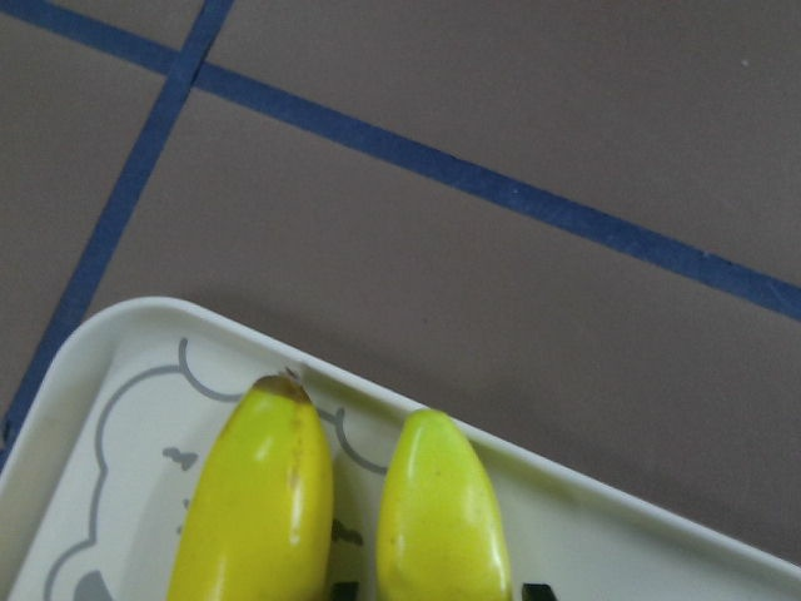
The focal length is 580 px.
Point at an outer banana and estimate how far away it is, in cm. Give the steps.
Pixel: (257, 529)
Edge pixels: (198, 484), (332, 501)
Apparent span = √((332 - 198)² + (501 - 484)²) = 135 px
Physical span ≈ 3.5 cm
Depth = focal length × physical span / apparent span = 580 × 3.5 / 135 = 15.0 cm
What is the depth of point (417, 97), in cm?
19.2
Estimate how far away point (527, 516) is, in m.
0.170
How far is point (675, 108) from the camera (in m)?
0.185
